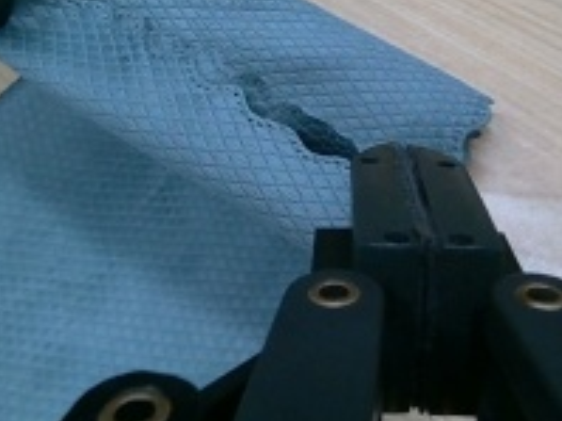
- I'd like to know which is nearer the camera: the point at (405, 139) or the point at (4, 162).
- the point at (405, 139)
- Depth difference? the point at (43, 46) vs. the point at (461, 193). Give it in cm.
- 5 centimetres
- Say the depth of the point at (9, 139). Give it in cm.
- 19 centimetres
- need distance the point at (405, 139) to the point at (521, 190)
Give it in cm.
- 4 centimetres
- Quick one: depth of the point at (100, 199) in cm?
- 17 centimetres
